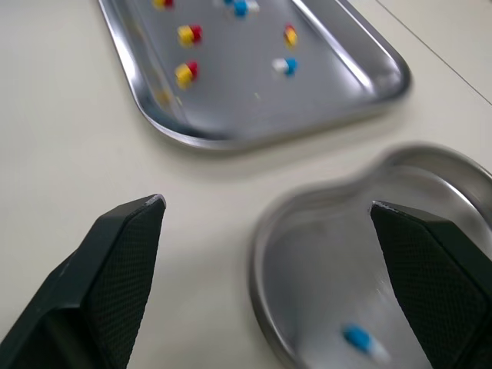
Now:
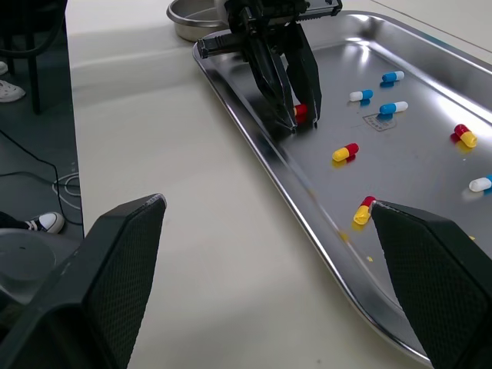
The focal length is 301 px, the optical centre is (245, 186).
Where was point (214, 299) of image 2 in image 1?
[46, 101]
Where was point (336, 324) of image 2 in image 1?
[132, 121]
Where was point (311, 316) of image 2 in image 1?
[117, 116]
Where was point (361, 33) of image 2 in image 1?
out of view
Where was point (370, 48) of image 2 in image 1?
out of view
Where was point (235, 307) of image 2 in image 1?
[61, 107]
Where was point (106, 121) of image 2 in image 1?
out of view
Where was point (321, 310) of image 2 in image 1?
[125, 114]
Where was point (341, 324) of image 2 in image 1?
[136, 121]
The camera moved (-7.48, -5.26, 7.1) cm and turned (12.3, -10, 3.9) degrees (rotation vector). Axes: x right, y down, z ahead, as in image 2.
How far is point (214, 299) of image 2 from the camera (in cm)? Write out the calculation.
Match in image 1: (46, 101)
Lens distortion: small
Corrected for the turn = (46, 101) rotated by (-12.3, 10, -3.9) degrees = (116, 183)
Parallax in y = 183 - 299 = -116 px
Pixels from centre = 183 - 186 = -3 px
Depth = (focal length * move down - pixels from centre * move ahead) / parallax = (301 * (-5.26) - (-3) * 7.1) / (-116) = (-1583.26 - (-21.3)) / (-116) = -1561.96 / (-116) = 13.5 cm
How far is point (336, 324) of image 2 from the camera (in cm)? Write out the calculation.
Match in image 1: (132, 121)
Lens distortion: small
Corrected for the turn = (132, 121) rotated by (-12.3, 10, -3.9) degrees = (189, 194)
Parallax in x = 189 - 336 = -147 px
Pixels from centre = 189 - 245 = -56 px
Depth = (focal length * move right - pixels from centre * move ahead) / parallax = (301 * (-7.48) - (-56) * 7.1) / (-147) = (-2251.48 - (-397.6)) / (-147) = -1853.88 / (-147) = 12.6 cm
